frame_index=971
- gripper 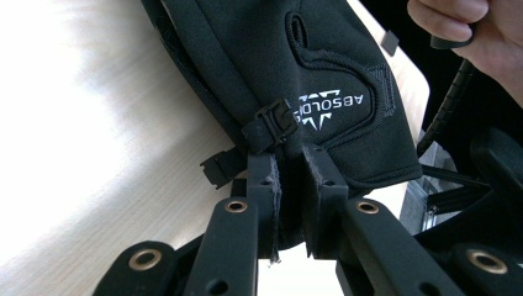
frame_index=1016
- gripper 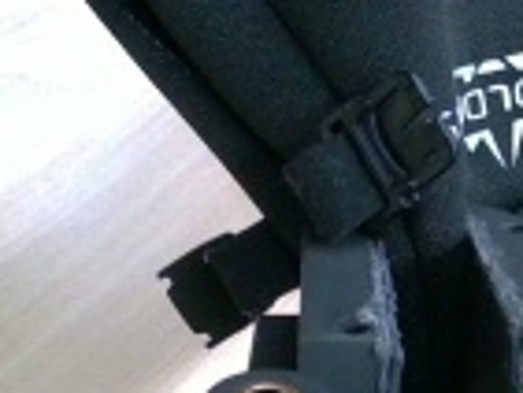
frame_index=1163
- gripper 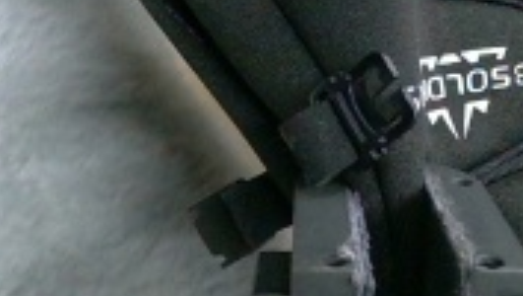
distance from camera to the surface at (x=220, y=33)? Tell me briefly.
Close to 4 inches.
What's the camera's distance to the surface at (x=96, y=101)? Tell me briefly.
I'd estimate 7 inches.
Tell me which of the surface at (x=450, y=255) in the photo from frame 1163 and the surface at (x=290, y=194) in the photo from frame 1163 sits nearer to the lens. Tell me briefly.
The closer one is the surface at (x=450, y=255) in the photo from frame 1163.
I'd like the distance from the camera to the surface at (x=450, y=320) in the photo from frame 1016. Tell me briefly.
Somewhere near 4 inches.
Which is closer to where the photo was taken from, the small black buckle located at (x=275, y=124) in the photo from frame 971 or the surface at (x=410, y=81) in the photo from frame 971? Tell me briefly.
The small black buckle located at (x=275, y=124) in the photo from frame 971.
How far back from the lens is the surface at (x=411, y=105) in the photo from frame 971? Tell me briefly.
Depth: 12 inches.
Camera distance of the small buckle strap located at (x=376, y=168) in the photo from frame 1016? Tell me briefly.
Its depth is about 4 inches.
